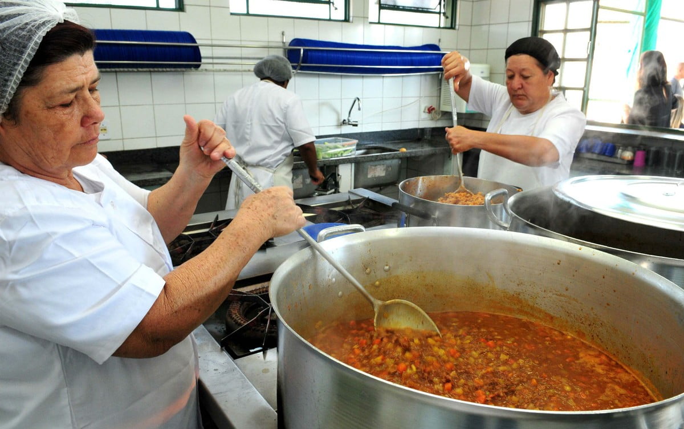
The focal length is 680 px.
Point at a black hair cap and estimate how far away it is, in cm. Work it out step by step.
Position in the image: (536, 52)
Edge pixels: (511, 43), (560, 60)
Size in the image = sqrt((560 - 511)^2 + (60 - 43)^2) = 52 px
Actual size: about 18.3 cm
Distance = focal length * actual size / size in the image = 680 * 18.3 / 52 = 239.3 cm
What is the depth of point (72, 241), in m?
1.165
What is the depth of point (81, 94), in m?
1.221
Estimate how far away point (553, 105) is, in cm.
247.4
